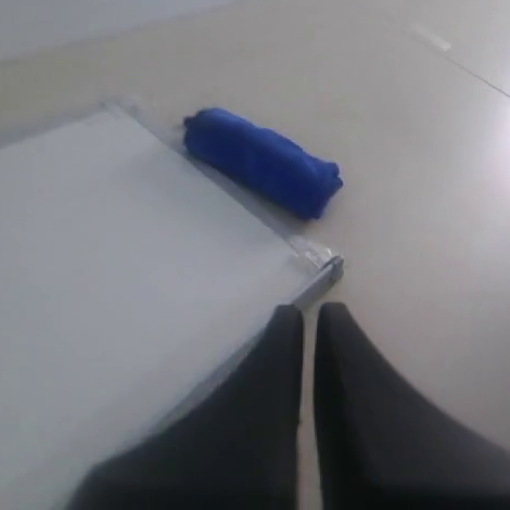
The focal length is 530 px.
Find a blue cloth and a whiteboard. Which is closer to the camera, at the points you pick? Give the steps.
Blue cloth: at (255, 156), depth ~ 51.5 cm
Whiteboard: at (120, 273), depth ~ 44.0 cm
Comparison: 44.0 < 51.5
Closer: whiteboard
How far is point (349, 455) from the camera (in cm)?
6.2
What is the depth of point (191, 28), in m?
0.758
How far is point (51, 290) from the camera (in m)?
0.416
